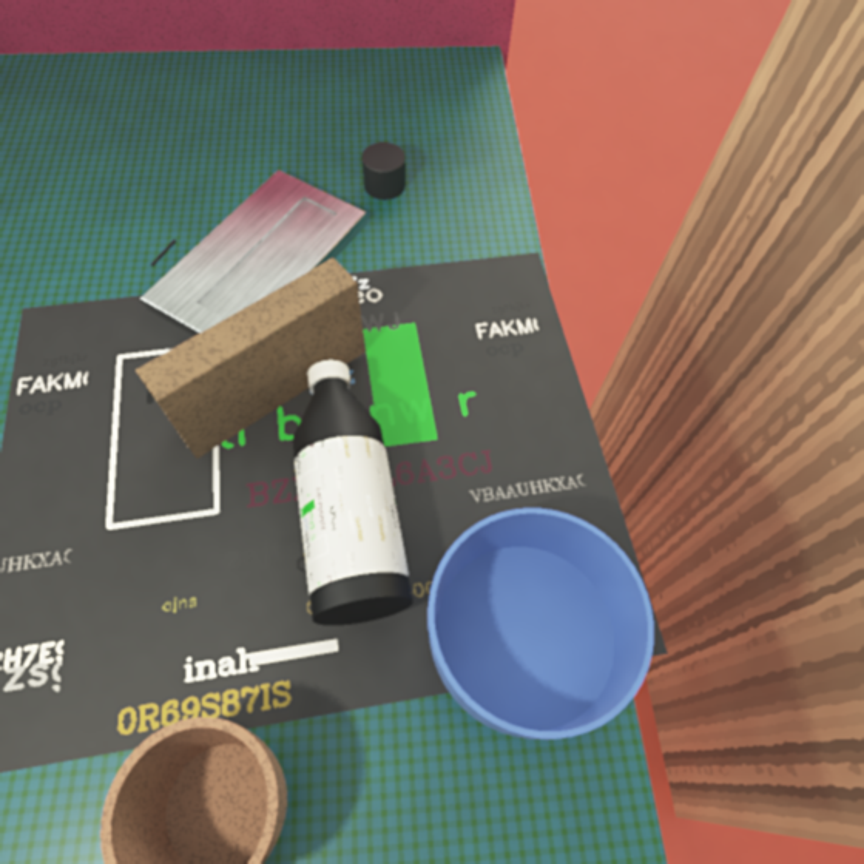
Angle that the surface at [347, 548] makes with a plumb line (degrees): 85
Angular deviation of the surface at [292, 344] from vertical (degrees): 0
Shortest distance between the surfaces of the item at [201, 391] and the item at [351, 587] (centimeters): 0.9
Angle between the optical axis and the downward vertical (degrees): 28
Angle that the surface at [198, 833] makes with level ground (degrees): 0
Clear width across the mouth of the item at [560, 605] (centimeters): 12.4
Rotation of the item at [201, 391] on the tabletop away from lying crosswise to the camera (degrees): 39
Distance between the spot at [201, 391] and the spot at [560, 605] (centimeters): 28.0
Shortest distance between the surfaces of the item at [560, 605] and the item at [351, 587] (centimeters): 1.1
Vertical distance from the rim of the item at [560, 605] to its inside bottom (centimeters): 5.9
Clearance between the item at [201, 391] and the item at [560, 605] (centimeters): 18.1
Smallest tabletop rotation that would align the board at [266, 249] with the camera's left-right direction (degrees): 58
